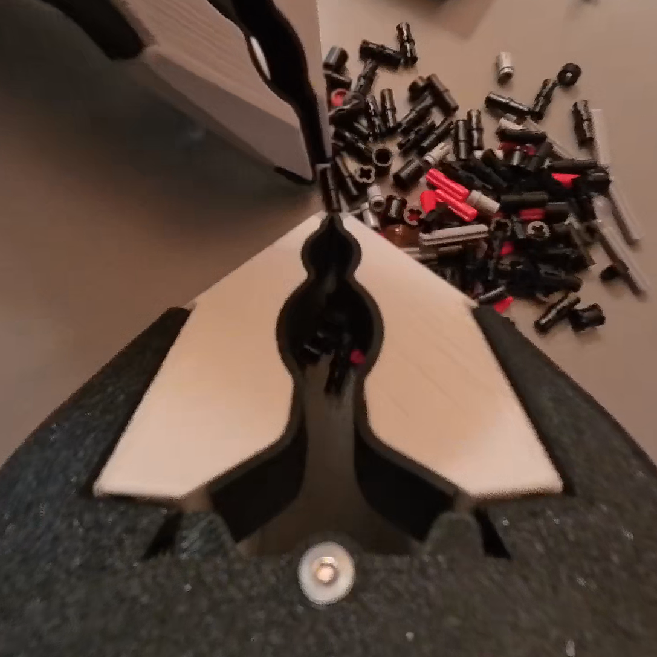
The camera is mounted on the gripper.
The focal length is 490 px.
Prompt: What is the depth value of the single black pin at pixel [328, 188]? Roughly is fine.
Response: 6 in

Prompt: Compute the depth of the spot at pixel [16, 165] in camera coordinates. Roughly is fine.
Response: 6 in

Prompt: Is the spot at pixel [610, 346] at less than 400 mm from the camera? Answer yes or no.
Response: yes

